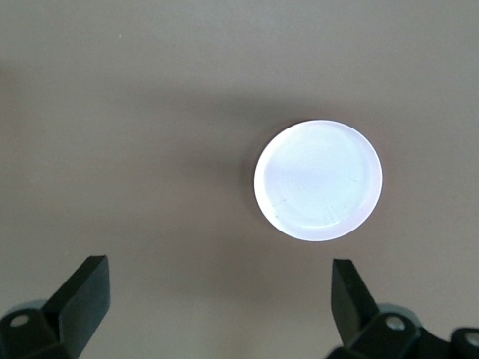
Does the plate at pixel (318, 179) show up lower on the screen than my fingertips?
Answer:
No.
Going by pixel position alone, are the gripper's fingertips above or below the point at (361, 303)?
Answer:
The gripper's fingertips appear above the point at (361, 303) in the photo.
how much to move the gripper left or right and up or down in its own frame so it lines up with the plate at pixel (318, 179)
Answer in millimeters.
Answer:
Go 117 mm to the right and 61 mm down.
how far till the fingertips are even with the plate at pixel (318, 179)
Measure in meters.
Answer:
Roughly 0.392 m ahead of the tips.
